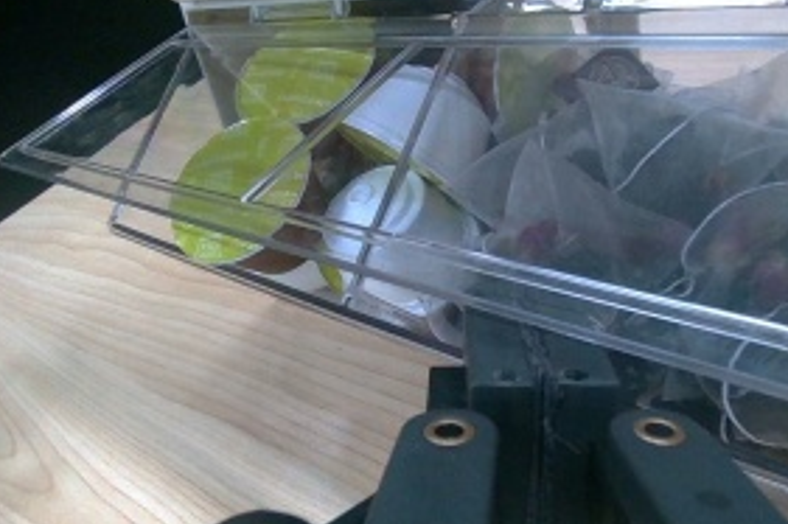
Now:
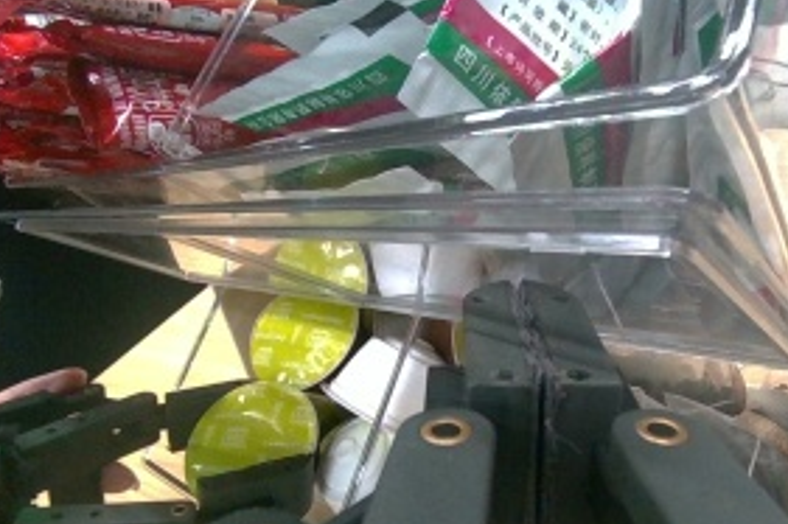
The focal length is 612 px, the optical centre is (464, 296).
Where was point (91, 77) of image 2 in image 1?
out of view
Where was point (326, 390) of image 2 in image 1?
[339, 128]
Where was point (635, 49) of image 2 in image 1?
out of view
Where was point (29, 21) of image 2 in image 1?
out of view
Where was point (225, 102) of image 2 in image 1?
out of view
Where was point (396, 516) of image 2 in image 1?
on the gripper
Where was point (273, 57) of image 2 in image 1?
out of view
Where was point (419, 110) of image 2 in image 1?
out of view
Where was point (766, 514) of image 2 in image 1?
on the gripper
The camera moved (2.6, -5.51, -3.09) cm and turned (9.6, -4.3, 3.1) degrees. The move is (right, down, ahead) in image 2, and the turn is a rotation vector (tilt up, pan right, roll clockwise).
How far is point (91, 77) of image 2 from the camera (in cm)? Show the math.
Match in image 1: out of view, so can't triangulate
Depth by eye ≈ 14.5 cm
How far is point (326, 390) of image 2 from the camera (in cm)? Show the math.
Match in image 1: (339, 128)
Lens distortion: small
With the camera's turn undone = (339, 128) rotated by (-9.6, 4.3, -3.1) degrees = (383, 241)
Disparity in y = 241 - 390 = -149 px
Pixels from centre = 241 - 296 = -55 px
Depth = (focal length × move down - pixels from centre × move ahead) / disparity = (612 × (-5.51) - (-55) × (-3.09)) / (-149) = (-3372.12 - 169.95) / (-149) = -3542.07 / (-149) = 23.8 cm
